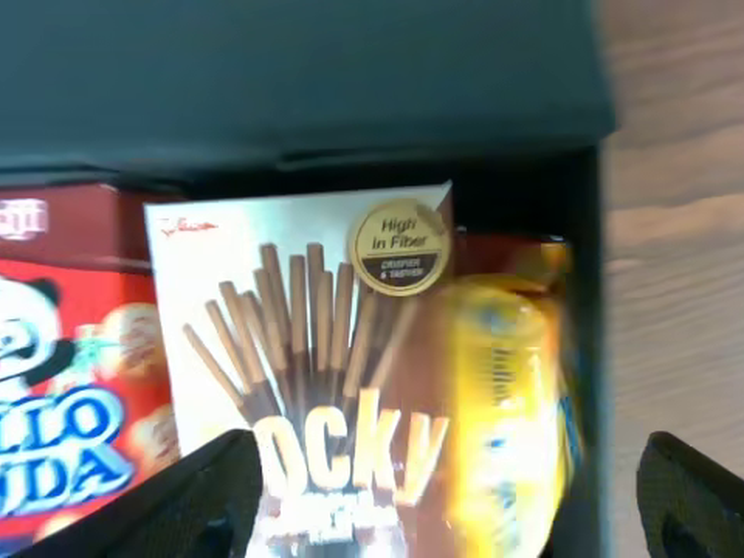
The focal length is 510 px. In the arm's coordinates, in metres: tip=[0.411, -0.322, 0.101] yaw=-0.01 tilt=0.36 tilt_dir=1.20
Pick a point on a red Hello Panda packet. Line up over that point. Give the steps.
Red Hello Panda packet: pixel (39, 386)
Spot straight below the gripper: (424, 393)
Gap right in the image ≈ -0.094 m
Gap up in the image ≈ 0.004 m
Image right, in the arm's axes = (cos(yaw), sin(yaw)) = (cos(-0.01), sin(-0.01)) = (1.000, -0.010)
Image up, in the arm's axes = (-sin(yaw), cos(yaw)) = (0.010, 1.000)
Move = gap right × image right + gap up × image up = -0.094 × (1.000, -0.010) + 0.004 × (0.010, 1.000) = (-0.094, 0.005) m
Target = tip + move = (0.411, -0.322) + (-0.094, 0.005) = (0.317, -0.317) m
Distance to move = √((-0.094)² + 0.005²) = 0.094 m
Lined up to begin with (within 0.02 m)? 0.094 ≥ 0.02, so no
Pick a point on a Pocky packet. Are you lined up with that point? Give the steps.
Pocky packet: pixel (318, 386)
Spot straight below the gripper: (424, 393)
Gap right in the image ≈ -0.027 m
Gap up in the image ≈ 0.003 m
Image right, in the arm's axes = (cos(yaw), sin(yaw)) = (cos(-0.01), sin(-0.01)) = (1.000, -0.010)
Image up, in the arm's axes = (-sin(yaw), cos(yaw)) = (0.010, 1.000)
Move = gap right × image right + gap up × image up = -0.027 × (1.000, -0.010) + 0.003 × (0.010, 1.000) = (-0.027, 0.003) m
Target = tip + move = (0.411, -0.322) + (-0.027, 0.003) = (0.384, -0.319) m
Distance to move = √((-0.027)² + 0.003²) = 0.027 m
Lined up (within 0.02 m)? 0.027 ≥ 0.02, so no
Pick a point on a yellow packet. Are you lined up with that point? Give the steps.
Yellow packet: pixel (512, 386)
Spot straight below the gripper: (424, 393)
Gap right in the image ≈ 0.023 m
Gap up in the image ≈ 0.002 m
Image right, in the arm's axes = (cos(yaw), sin(yaw)) = (cos(-0.01), sin(-0.01)) = (1.000, -0.010)
Image up, in the arm's axes = (-sin(yaw), cos(yaw)) = (0.010, 1.000)
Move = gap right × image right + gap up × image up = 0.023 × (1.000, -0.010) + 0.002 × (0.010, 1.000) = (0.023, 0.002) m
Target = tip + move = (0.411, -0.322) + (0.023, 0.002) = (0.434, -0.320) m
Distance to move = √(0.023² + 0.002²) = 0.023 m
Lined up (within 0.02 m)? 0.023 ≥ 0.02, so no
